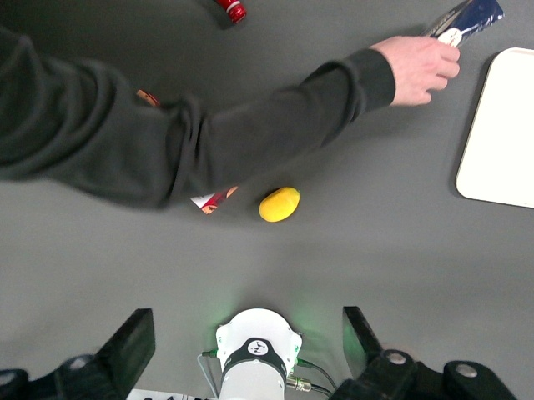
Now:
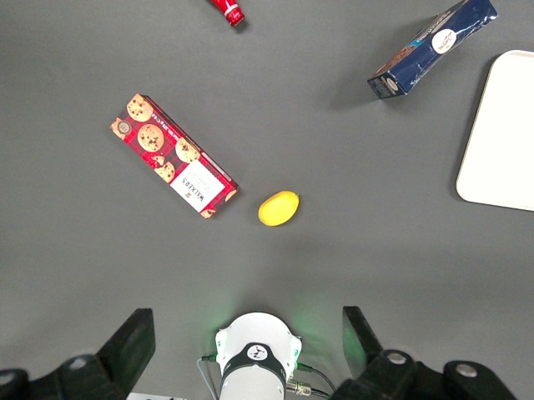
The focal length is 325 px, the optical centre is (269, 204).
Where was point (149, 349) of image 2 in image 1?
on the gripper
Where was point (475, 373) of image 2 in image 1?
on the gripper
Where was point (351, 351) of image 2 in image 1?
on the gripper
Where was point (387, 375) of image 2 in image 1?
on the gripper
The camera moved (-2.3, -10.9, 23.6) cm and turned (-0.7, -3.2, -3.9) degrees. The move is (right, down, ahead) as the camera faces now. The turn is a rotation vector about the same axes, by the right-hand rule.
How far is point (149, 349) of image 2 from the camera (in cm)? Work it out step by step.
In image 1: it moves with the camera, so can't triangulate
Depth ≈ 14.5 cm
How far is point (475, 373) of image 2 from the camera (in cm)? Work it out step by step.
In image 1: it moves with the camera, so can't triangulate
Depth ≈ 9.3 cm
